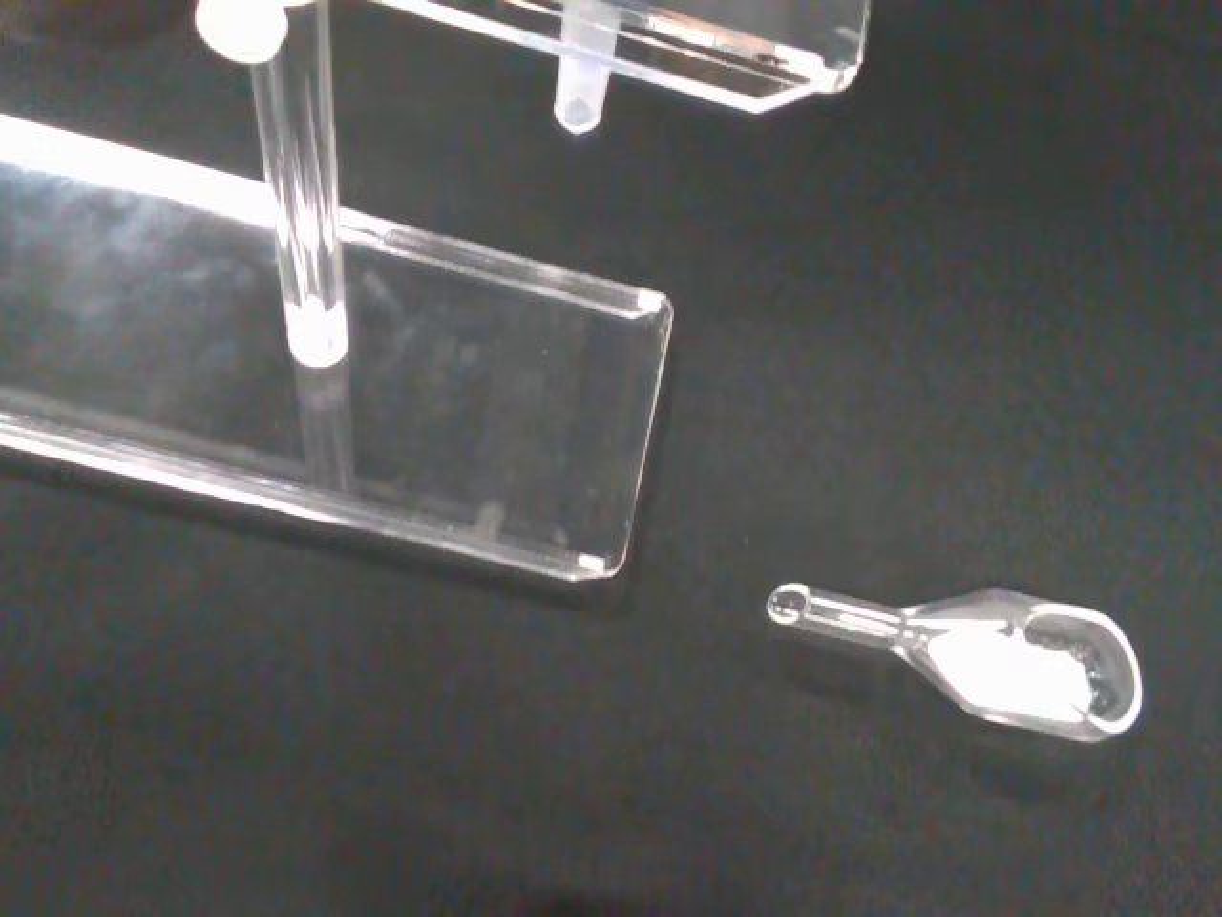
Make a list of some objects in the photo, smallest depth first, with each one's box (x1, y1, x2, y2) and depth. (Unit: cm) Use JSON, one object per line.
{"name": "clear test tube", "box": [252, 0, 348, 369], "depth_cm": 24.3}
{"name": "clear glass scoop", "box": [768, 583, 1142, 743], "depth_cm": 33.3}
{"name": "clear acrylic rack", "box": [0, 0, 838, 581], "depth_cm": 34.1}

